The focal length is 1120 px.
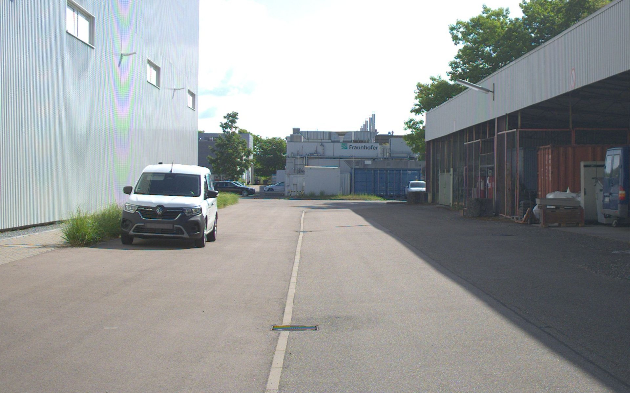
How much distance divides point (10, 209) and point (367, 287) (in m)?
12.4

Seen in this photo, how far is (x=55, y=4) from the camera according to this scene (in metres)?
29.8

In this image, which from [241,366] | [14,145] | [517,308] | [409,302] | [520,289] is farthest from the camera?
[14,145]

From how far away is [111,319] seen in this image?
480 inches

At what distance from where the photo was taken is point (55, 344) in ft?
33.3

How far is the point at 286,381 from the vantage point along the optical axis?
8884mm

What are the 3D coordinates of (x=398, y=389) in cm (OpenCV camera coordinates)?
(64, 146, 841)

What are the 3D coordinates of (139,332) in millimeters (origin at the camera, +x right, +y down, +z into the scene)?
(-1749, 1403, 11329)

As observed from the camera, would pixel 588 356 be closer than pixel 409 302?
Yes

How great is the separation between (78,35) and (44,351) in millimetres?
23960

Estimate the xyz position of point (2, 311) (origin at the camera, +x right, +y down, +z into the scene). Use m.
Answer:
(-3.43, 1.30, 12.41)

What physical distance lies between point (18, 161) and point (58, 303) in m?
13.7

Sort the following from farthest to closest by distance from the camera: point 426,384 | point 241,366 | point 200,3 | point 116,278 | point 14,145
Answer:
point 200,3, point 14,145, point 116,278, point 241,366, point 426,384

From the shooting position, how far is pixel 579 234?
28.7 metres

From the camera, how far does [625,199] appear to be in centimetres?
3038

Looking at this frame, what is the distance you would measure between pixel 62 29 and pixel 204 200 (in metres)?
9.12

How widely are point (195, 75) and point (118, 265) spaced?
4505 cm

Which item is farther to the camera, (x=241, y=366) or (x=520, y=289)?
(x=520, y=289)

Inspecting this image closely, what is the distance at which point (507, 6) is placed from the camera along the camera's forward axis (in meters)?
78.9

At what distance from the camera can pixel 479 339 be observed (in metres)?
10.7

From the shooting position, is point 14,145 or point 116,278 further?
point 14,145

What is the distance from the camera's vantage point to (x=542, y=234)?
29.4 m

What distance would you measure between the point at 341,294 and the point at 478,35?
66.1 metres
